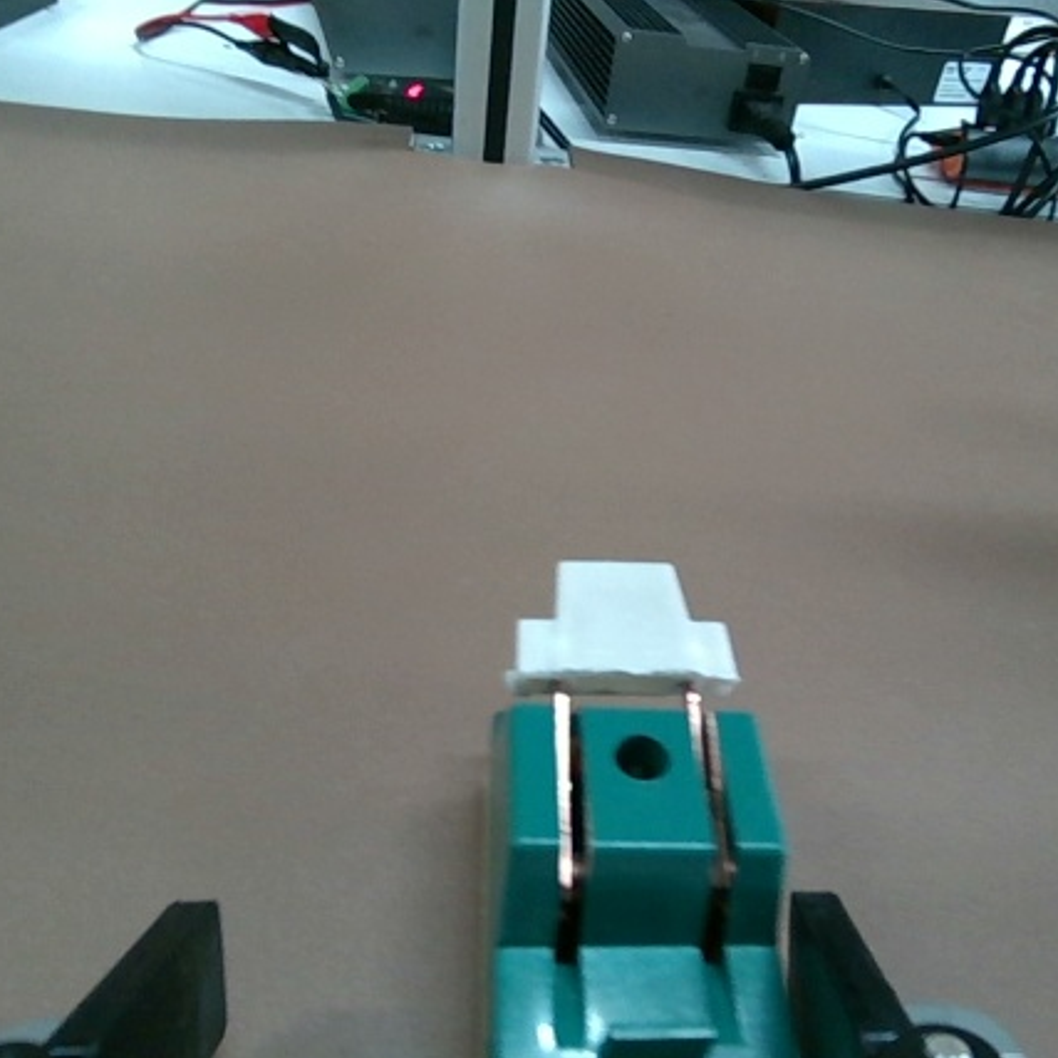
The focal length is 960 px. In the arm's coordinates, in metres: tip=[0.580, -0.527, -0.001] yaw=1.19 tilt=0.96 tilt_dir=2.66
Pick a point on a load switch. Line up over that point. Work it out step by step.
Load switch: pixel (638, 868)
Going straight down, the gripper lands at: (510, 916)
Gap right in the picture: about 0.015 m
Gap up in the picture: about -0.010 m, after correcting for the viewing angle (in raw pixels, the point is above the landing spot)
Picture right, in the arm's axes = (cos(yaw), sin(yaw)) = (cos(1.19), sin(1.19)) = (0.372, 0.928)
Picture up, in the arm's axes = (-sin(yaw), cos(yaw)) = (-0.928, 0.372)
Move = gap right * picture right + gap up * picture up = 0.015 * (0.372, 0.928) + (-0.010) * (-0.928, 0.372) = (0.015, 0.010) m
New position = tip + move = (0.580, -0.527) + (0.015, 0.010) = (0.595, -0.517) m
Length of the move = sqrt(0.015^2 + 0.010^2) = 0.018 m
Already lined up (within 0.02 m)? 0.018 < 0.02, so yes
